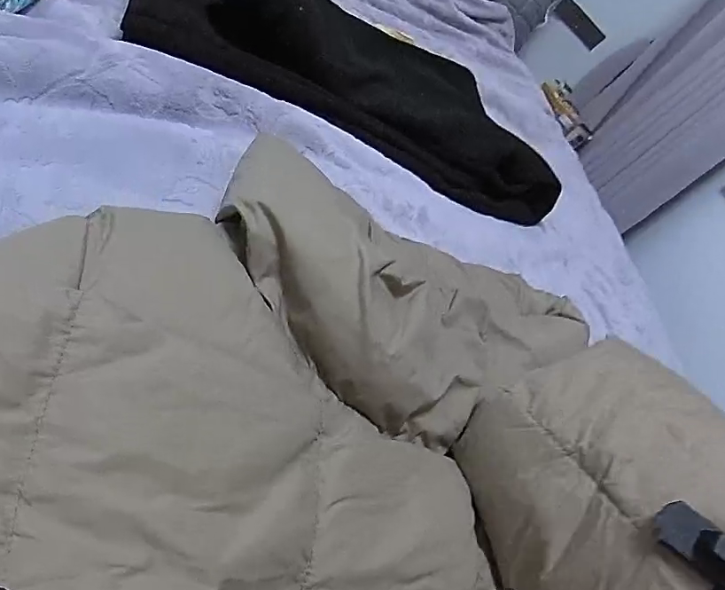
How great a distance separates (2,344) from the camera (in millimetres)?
137

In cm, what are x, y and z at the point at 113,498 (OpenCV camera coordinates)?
(-7.0, 5.6, 13.6)

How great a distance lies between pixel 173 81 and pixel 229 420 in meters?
0.26

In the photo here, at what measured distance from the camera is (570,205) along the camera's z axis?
836 millimetres

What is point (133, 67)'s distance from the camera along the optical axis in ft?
1.04

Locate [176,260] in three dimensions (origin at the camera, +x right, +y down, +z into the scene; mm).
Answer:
(-72, -15, 208)

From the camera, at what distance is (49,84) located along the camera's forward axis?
27.8 cm

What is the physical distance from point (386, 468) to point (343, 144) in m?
0.29

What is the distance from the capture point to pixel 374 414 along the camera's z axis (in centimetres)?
24.9

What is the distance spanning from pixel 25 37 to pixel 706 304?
153.8cm

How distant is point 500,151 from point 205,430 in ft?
1.64

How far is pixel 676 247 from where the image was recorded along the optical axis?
1.44 m

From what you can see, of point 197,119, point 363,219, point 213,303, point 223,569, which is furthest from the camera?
point 197,119

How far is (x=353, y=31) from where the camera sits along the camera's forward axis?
22.93 inches

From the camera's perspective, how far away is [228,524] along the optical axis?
15.3cm

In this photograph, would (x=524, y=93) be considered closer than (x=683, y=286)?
Yes

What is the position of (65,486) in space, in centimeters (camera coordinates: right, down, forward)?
(-8.2, 5.1, 12.8)

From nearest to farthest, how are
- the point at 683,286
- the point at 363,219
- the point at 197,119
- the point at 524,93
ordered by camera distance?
the point at 363,219 < the point at 197,119 < the point at 524,93 < the point at 683,286

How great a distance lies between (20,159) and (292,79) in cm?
25.2

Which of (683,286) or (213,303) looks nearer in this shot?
(213,303)

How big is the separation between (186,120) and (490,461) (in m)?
0.28

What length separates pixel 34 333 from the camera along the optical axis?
0.14 m

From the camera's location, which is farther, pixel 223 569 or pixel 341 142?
pixel 341 142
